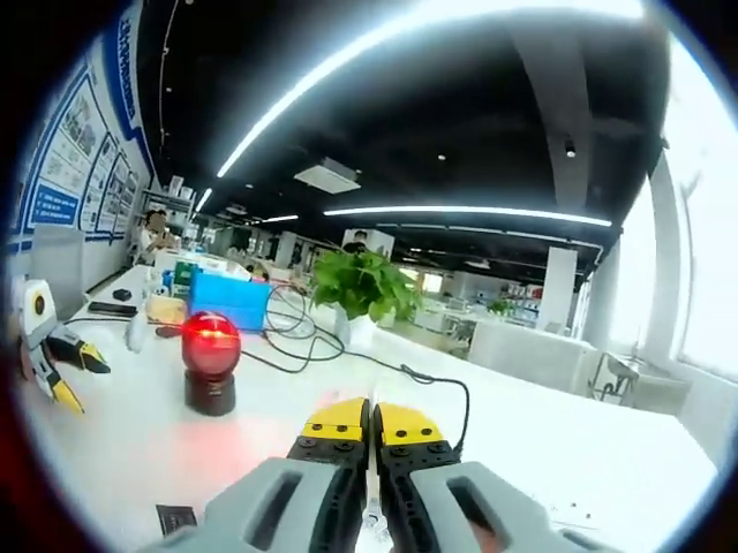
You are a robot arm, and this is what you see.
Check which of the surface at column 398, row 121 and the surface at column 338, row 206 is farther from the camera.
surface at column 338, row 206
Camera distance of the surface at column 429, row 398? (Unit: metres) Number only.
0.48
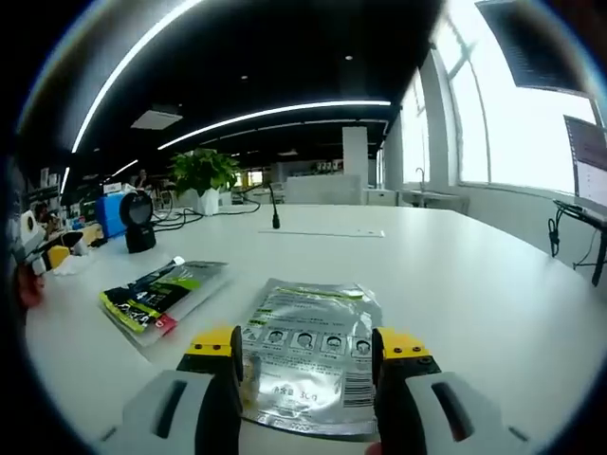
Check which of the surface at column 356, row 65 and the surface at column 234, row 276 is farther from the camera.
surface at column 356, row 65
Camera distance of the surface at column 260, row 234? (Unit: metres) Number only.
0.45
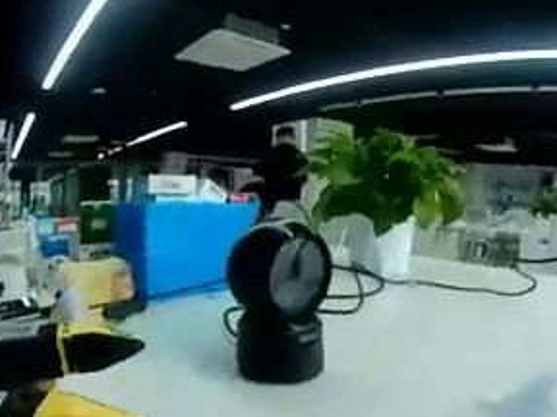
Check which of the surface at column 327, row 192 and the surface at column 401, row 360 is farther from the camera.
surface at column 327, row 192
Camera distance of the surface at column 130, row 138? (Unit: metres) Number only.
6.34
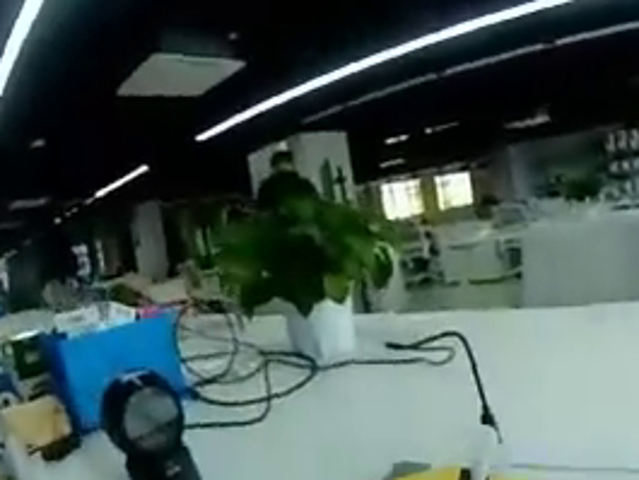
Check which of the surface at column 305, row 235 and the surface at column 97, row 389 is farther from the camera.
surface at column 305, row 235
Camera distance of the surface at column 370, row 329? (Unit: metres) Number only.
1.13
